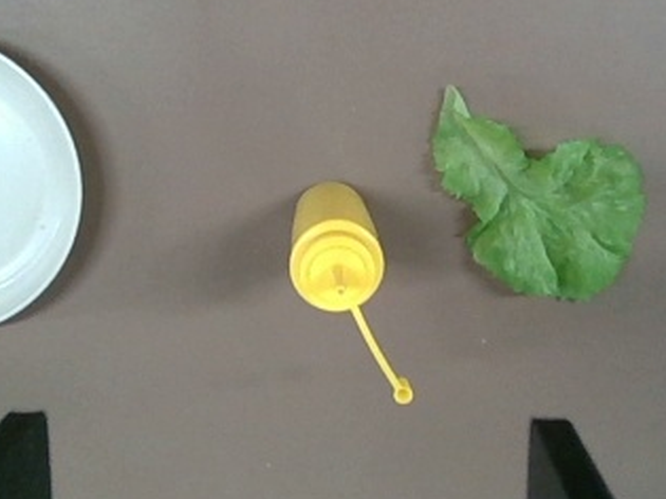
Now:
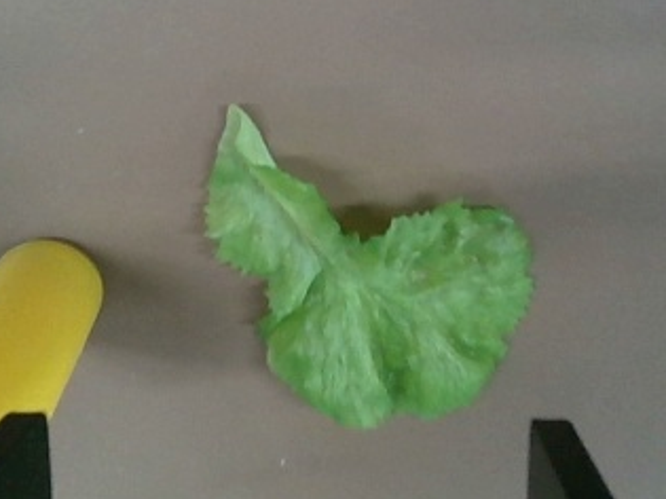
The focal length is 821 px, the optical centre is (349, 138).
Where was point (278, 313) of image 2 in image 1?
[482, 221]
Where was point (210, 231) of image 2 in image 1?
[438, 167]
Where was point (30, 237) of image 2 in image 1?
[319, 181]
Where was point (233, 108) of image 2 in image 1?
[449, 87]
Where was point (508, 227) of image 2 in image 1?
[625, 157]
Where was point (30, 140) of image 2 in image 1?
[322, 116]
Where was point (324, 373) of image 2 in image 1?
[516, 258]
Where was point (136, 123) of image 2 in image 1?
[387, 102]
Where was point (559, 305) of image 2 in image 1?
[663, 216]
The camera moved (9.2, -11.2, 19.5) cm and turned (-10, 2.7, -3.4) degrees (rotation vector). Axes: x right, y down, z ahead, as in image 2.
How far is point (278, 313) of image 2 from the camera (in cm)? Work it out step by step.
Match in image 1: (482, 221)
Lens distortion: small
With the camera's turn undone = (482, 221) rotated by (10, -2.7, 3.4) degrees = (441, 84)
Shift in y = 84 - 313 = -229 px
Pixels from centre = 84 - 138 = -54 px
Depth = (focal length * move down - pixels from centre * move ahead) / shift = (821 * (-11.2) - (-54) * 19.5) / (-229) = (-9195.2 - (-1053)) / (-229) = -8142.2 / (-229) = 35.6 cm
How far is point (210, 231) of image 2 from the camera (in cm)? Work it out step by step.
Match in image 1: (438, 167)
Lens distortion: small
With the camera's turn undone = (438, 167) rotated by (10, -2.7, 3.4) degrees = (402, 27)
Shift in y = 27 - 231 = -204 px
Pixels from centre = 27 - 138 = -111 px
Depth = (focal length * move down - pixels from centre * move ahead) / shift = (821 * (-11.2) - (-111) * 19.5) / (-204) = (-9195.2 - (-2164.5)) / (-204) = -7030.7 / (-204) = 34.5 cm
